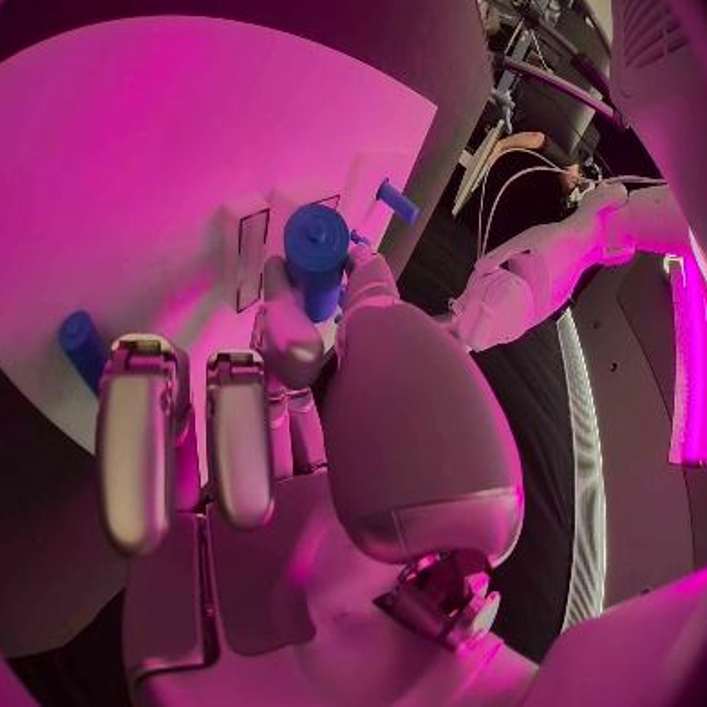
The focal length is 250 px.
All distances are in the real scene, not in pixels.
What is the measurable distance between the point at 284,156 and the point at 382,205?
0.557ft

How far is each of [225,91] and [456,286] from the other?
5.790 ft

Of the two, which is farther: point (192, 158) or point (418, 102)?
point (418, 102)

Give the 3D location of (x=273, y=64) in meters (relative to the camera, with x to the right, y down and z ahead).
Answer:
(-0.031, -0.098, 0.070)

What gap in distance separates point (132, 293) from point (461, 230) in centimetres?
248.5

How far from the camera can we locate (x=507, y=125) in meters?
0.923

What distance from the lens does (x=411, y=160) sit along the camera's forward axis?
261 mm

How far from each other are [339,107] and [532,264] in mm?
331

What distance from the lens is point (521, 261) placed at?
0.310m

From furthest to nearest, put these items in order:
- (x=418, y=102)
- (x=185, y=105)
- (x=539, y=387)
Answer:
(x=539, y=387) > (x=418, y=102) > (x=185, y=105)

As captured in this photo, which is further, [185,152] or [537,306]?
[537,306]

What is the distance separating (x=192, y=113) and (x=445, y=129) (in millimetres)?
401

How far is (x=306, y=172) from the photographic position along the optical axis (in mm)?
129

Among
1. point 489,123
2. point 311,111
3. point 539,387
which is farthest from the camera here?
point 539,387

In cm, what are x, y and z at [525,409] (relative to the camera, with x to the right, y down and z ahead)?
(113.6, 31.1, 138.8)

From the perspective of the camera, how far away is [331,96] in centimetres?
10.6

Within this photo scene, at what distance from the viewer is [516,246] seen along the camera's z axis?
0.312 metres

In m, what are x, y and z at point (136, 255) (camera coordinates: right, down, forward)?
(-0.086, -0.030, 0.069)

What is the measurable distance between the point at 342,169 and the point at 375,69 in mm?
63

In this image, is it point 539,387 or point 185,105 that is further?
point 539,387

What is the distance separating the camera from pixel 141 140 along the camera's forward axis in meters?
0.048

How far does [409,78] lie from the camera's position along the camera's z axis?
154 mm

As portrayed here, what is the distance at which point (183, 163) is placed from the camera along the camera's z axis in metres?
0.066
